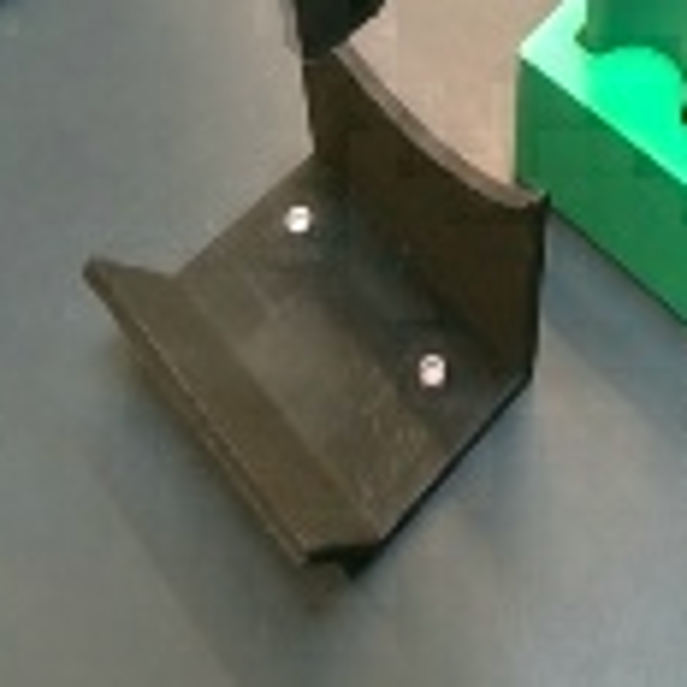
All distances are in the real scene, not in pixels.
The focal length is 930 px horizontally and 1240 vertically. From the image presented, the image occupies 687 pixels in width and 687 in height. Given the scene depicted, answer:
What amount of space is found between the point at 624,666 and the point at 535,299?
96 millimetres

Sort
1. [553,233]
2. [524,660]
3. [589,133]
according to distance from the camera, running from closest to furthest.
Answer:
1. [524,660]
2. [589,133]
3. [553,233]

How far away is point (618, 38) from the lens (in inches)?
13.37

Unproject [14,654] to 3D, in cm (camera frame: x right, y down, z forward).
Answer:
(-10.6, 7.6, 31.6)

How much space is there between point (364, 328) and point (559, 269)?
0.266ft

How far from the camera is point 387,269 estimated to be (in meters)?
0.362

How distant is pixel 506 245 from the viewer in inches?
11.86

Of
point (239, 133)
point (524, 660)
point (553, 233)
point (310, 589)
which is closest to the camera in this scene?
point (524, 660)

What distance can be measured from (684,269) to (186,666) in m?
0.203

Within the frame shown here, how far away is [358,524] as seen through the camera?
31.0cm

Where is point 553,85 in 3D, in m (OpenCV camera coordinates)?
(0.079, -0.073, 0.341)

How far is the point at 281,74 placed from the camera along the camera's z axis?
0.429 meters

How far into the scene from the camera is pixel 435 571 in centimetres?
31.1

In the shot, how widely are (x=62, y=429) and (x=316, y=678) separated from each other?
0.123m

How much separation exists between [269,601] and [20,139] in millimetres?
207

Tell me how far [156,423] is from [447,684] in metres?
0.130

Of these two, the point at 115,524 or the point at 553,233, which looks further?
the point at 553,233

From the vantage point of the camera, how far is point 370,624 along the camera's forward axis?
12.05 inches

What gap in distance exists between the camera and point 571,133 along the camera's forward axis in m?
0.346

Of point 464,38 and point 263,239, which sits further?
point 464,38

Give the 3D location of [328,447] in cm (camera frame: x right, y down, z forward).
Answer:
(-0.4, 2.8, 33.0)

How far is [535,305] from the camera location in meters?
0.315
